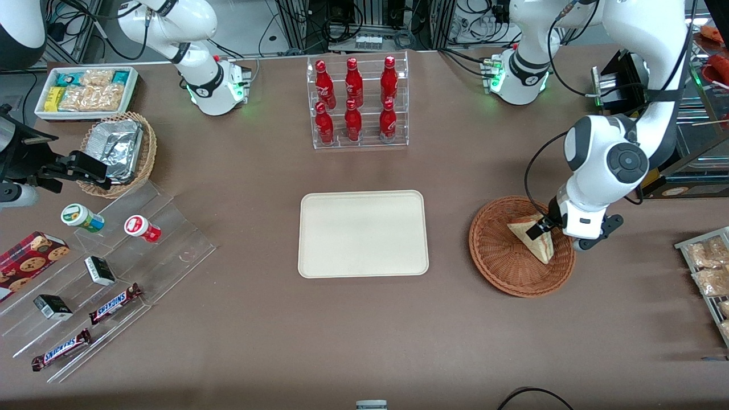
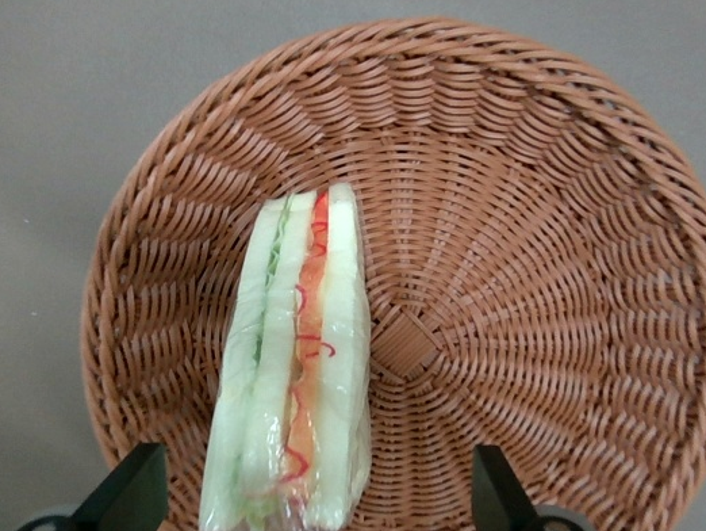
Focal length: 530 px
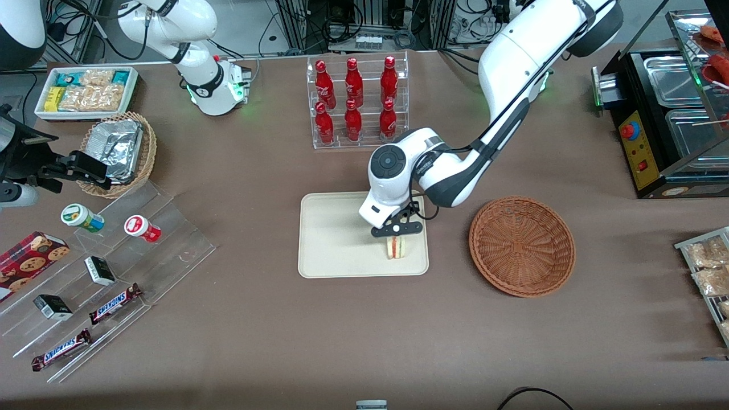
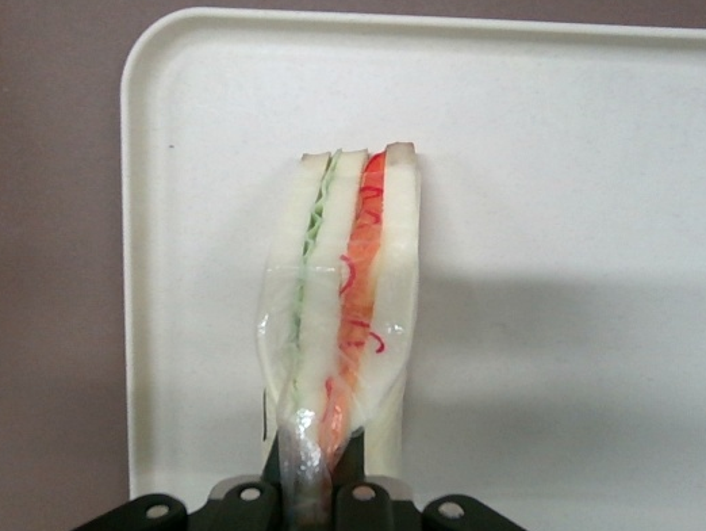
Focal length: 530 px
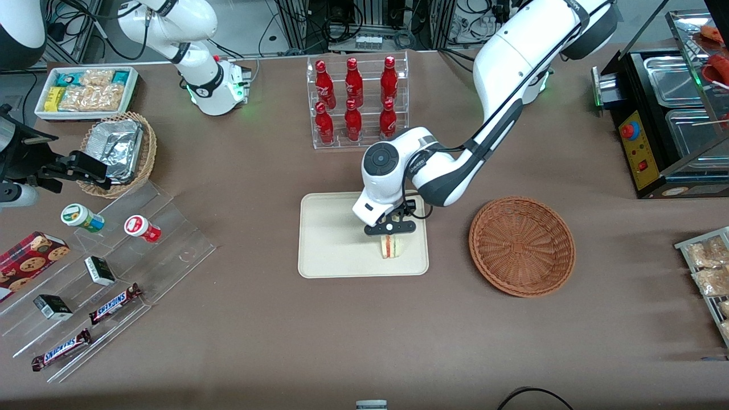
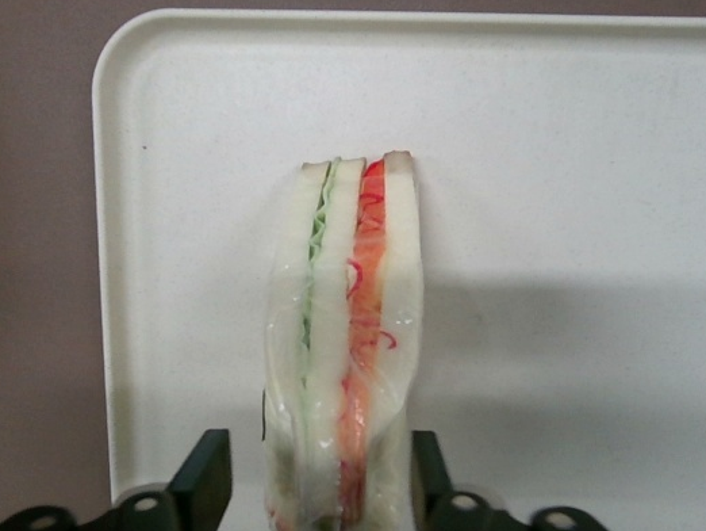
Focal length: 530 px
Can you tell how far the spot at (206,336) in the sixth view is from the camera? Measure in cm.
about 23.6 centimeters

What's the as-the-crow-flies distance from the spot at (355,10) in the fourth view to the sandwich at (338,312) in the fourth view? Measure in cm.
about 12.8 centimeters

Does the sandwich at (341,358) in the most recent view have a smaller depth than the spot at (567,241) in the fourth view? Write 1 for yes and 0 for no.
1

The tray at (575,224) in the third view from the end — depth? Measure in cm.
about 21.5 centimeters

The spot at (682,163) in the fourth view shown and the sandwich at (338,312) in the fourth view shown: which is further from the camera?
the spot at (682,163) in the fourth view shown

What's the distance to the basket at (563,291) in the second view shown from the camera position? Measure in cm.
about 26.4 centimeters

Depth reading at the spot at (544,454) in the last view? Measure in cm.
about 22.9 centimeters

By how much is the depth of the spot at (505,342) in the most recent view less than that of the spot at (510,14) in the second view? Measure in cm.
4.2 centimeters

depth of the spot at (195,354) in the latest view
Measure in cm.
about 23.8 centimeters

